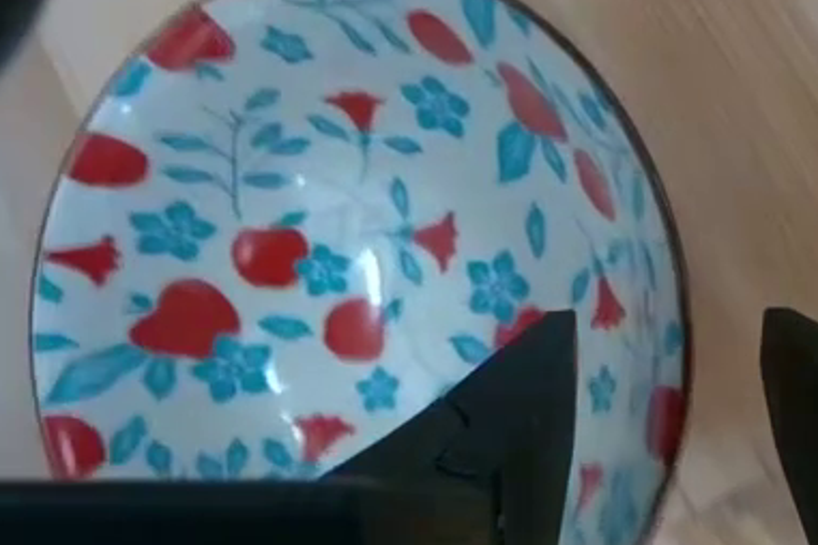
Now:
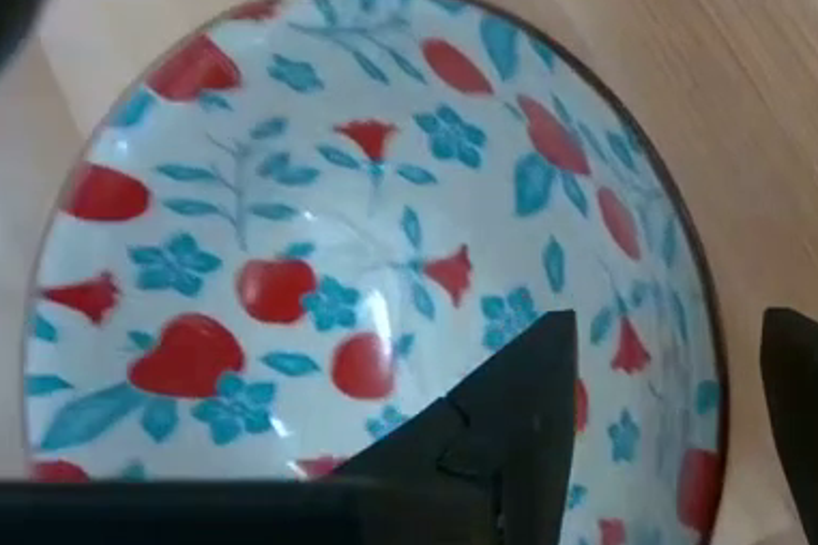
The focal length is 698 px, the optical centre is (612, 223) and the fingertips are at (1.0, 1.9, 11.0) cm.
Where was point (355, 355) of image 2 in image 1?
[346, 319]
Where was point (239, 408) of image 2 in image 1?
[236, 369]
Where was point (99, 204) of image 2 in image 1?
[101, 171]
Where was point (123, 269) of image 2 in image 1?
[124, 234]
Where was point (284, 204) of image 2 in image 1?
[276, 173]
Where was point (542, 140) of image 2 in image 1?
[521, 107]
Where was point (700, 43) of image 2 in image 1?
[673, 15]
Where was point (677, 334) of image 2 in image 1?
[647, 286]
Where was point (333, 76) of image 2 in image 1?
[323, 47]
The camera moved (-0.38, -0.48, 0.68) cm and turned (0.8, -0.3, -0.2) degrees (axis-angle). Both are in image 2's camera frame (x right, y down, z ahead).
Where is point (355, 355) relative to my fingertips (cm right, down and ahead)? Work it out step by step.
Match in image 1: (346, 319)
Lens distortion: small
Corrected for the turn = (346, 319) rotated by (-0.8, 0.3, 0.2) degrees = (349, 328)
Parallax in y = 328 − 355 = -27 px
Pixels from centre = 328 − 223 = 105 px
Depth = (focal length × move down − pixels from centre × move ahead) ÷ parallax = (698 × (-0.48) − 105 × 0.68) ÷ (-27) = (-335.04 − 71.4) ÷ (-27) = -406.44 ÷ (-27) = 15.1 cm
Right of the camera = (x − centre x) × depth ÷ focal length = (355 − 612) × 15.1 ÷ 698 = -5.6 cm
Down from the camera = (y − centre y) × depth ÷ focal length = (355 − 223) × 15.1 ÷ 698 = 2.9 cm
Offset = (right, down, depth) − fingertips = (-5.6, 2.9, 15.1) − (1.0, 1.9, 11.0) = (-6.6, 1.0, 4.1) cm
Would the fingertips close on that exact spot? no
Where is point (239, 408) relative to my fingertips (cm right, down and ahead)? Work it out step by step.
Match in image 1: (236, 369)
Lens distortion: small
Corrected for the turn = (236, 369) rotated by (-0.8, 0.3, 0.2) degrees = (239, 377)
Parallax in y = 377 − 408 = -31 px
Pixels from centre = 377 − 223 = 154 px
Depth = (focal length × move down − pixels from centre × move ahead) ÷ parallax = (698 × (-0.48) − 154 × 0.68) ÷ (-31) = (-335.04 − 104.72) ÷ (-31) = -439.76 ÷ (-31) = 14.2 cm
Right of the camera = (x − centre x) × depth ÷ focal length = (239 − 612) × 14.2 ÷ 698 = -7.6 cm
Down from the camera = (y − centre y) × depth ÷ focal length = (408 − 223) × 14.2 ÷ 698 = 3.8 cm
Offset = (right, down, depth) − fingertips = (-7.6, 3.8, 14.2) − (1.0, 1.9, 11.0) = (-8.6, 1.9, 3.2) cm
Would the fingertips close on that exact spot? no
